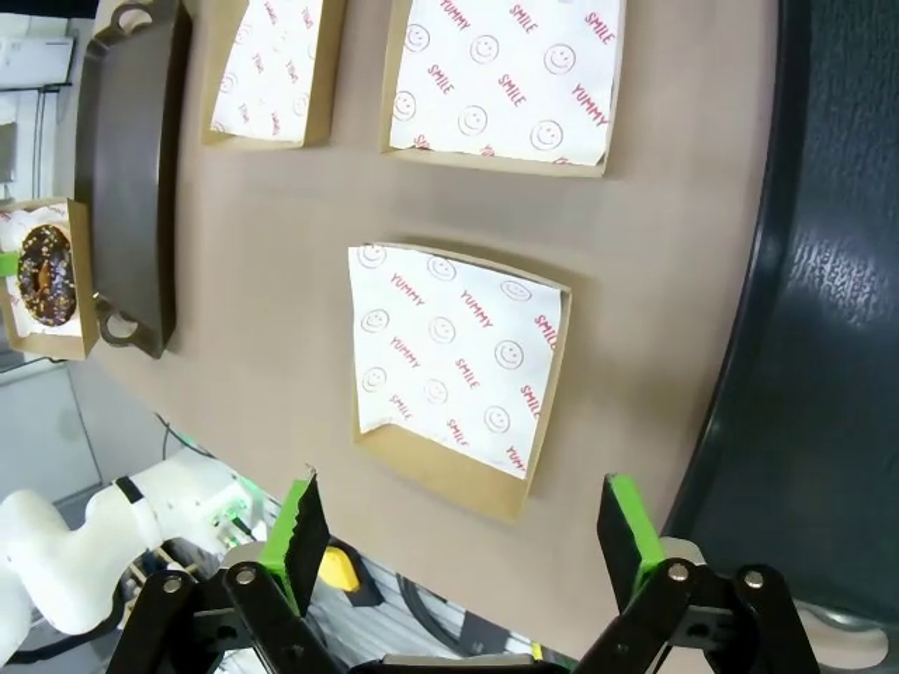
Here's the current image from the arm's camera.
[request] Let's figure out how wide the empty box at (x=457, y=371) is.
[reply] It's about 128mm across.
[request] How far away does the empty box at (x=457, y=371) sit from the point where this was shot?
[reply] Roughly 320mm.
